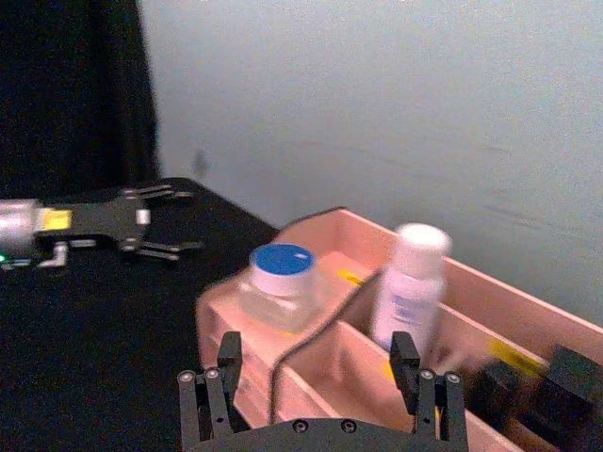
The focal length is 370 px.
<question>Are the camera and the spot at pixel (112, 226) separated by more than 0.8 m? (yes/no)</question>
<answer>no</answer>
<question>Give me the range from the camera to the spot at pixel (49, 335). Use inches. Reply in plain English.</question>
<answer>The spot at pixel (49, 335) appears at a camera distance of 15.9 in.</answer>
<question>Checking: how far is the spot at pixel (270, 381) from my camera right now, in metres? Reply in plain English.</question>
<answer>The estimated depth of the spot at pixel (270, 381) from the camera is 0.273 m.</answer>
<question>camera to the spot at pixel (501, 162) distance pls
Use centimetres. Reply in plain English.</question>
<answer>The spot at pixel (501, 162) appears at a camera distance of 37.3 cm.</answer>
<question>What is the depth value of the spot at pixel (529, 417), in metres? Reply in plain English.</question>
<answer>From the lens, the spot at pixel (529, 417) is about 0.216 m away.</answer>
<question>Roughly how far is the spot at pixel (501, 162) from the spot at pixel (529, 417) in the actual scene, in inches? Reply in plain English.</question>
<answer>The spot at pixel (501, 162) and the spot at pixel (529, 417) sit about 9.7 in from each other.</answer>
